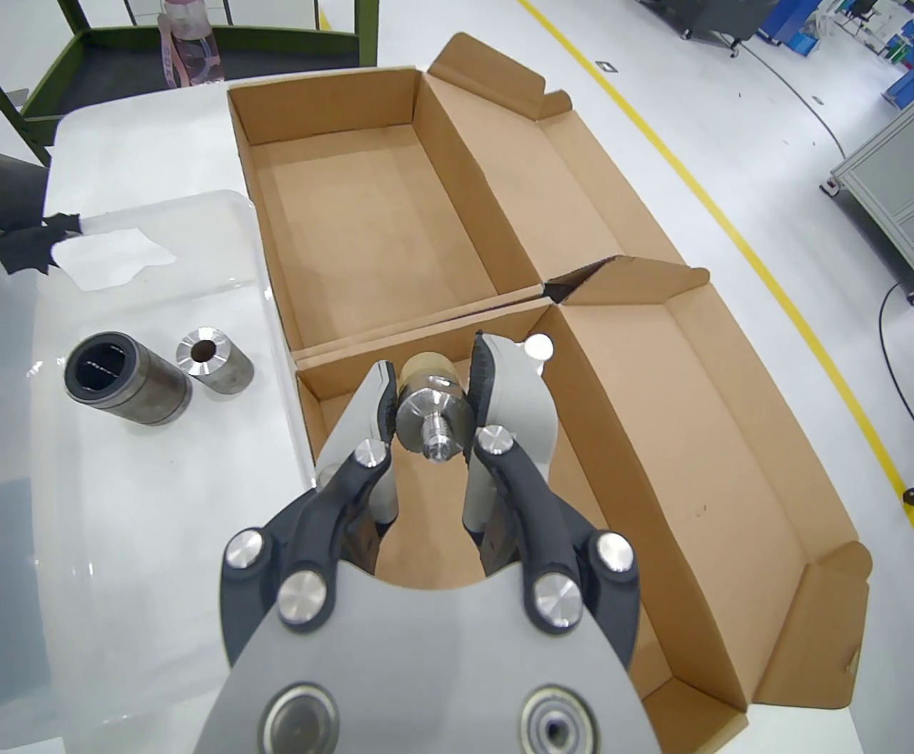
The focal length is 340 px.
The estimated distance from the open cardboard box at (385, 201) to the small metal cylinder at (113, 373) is 29.7 centimeters.
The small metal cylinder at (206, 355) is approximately 3.6 centimeters in width.
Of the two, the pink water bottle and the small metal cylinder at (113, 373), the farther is the pink water bottle.
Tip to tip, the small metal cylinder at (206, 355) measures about 5.8 centimeters.
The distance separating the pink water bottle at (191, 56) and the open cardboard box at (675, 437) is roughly 104.4 centimeters.
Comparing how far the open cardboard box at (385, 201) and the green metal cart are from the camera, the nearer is the open cardboard box.
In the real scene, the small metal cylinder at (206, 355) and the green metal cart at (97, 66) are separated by 97.2 centimeters, point to point.
